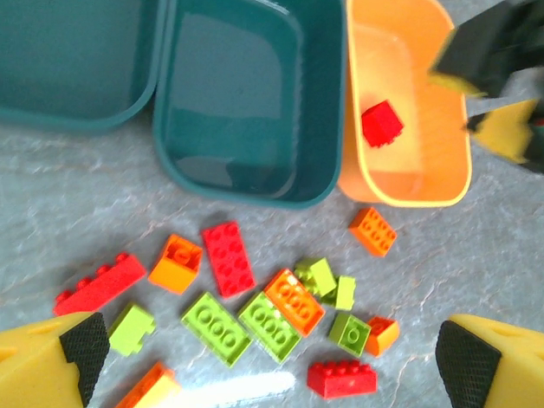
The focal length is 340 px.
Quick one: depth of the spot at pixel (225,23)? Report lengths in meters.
0.344 meters
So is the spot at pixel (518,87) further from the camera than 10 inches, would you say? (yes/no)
yes
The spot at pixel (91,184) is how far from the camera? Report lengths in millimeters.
277 millimeters
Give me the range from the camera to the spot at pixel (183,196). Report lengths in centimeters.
30.9 centimeters
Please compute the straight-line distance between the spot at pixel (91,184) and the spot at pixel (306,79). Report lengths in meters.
0.243 meters
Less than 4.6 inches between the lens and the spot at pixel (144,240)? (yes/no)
no
